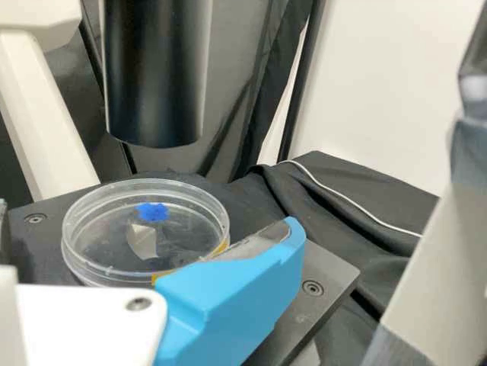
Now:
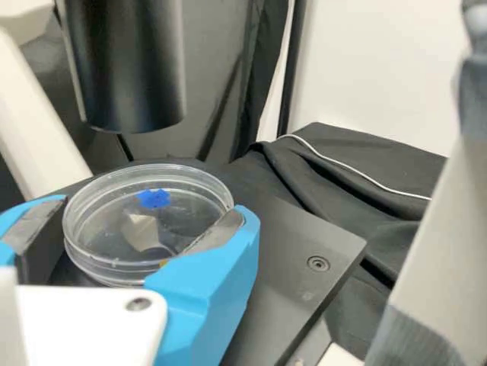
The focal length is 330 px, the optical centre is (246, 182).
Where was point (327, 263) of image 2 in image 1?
[321, 288]
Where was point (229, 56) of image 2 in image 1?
[238, 80]
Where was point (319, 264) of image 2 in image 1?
[313, 289]
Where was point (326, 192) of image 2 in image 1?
[322, 220]
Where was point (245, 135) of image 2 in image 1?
[246, 156]
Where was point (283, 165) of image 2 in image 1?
[282, 189]
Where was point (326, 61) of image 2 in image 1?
[331, 94]
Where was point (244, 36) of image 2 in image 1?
[255, 63]
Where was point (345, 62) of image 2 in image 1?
[349, 97]
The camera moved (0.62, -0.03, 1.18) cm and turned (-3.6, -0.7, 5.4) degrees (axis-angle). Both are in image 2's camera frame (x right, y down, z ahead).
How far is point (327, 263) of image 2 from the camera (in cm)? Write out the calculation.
Match in image 1: (321, 288)
Lens distortion: small
With the camera's turn undone = (321, 288) rotated by (3.6, 0.7, -5.4) degrees = (332, 258)
Parallax in x = 332 - 327 = 5 px, too small to triangulate
Estimated depth ≈ 19.7 cm
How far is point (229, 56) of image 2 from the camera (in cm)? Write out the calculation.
Match in image 1: (238, 80)
Lens distortion: small
With the camera's turn undone = (238, 80) rotated by (3.6, 0.7, -5.4) degrees = (231, 58)
Parallax in x = 231 - 229 = 2 px, too small to triangulate
Estimated depth ≈ 90.3 cm
